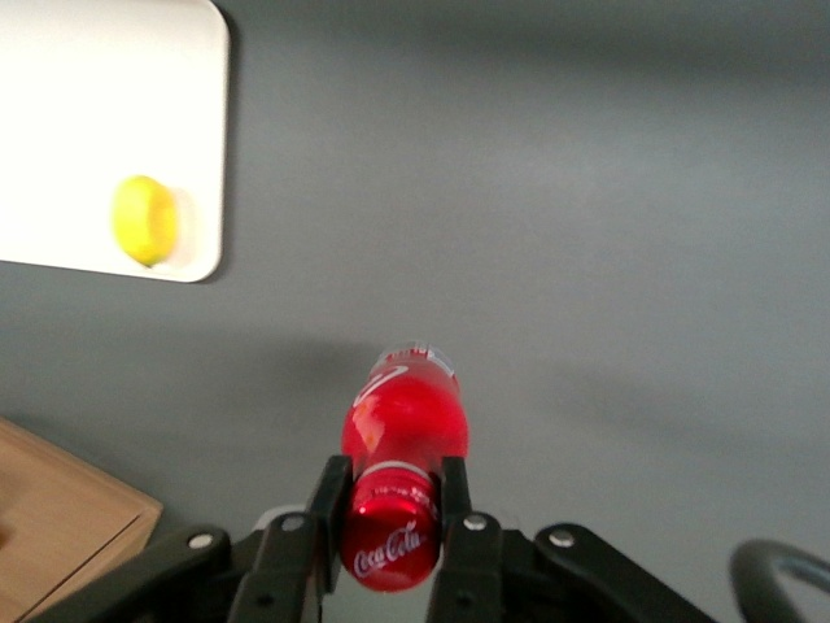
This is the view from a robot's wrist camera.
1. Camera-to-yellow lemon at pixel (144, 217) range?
17.7 in
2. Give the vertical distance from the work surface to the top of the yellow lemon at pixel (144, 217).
1.9 in
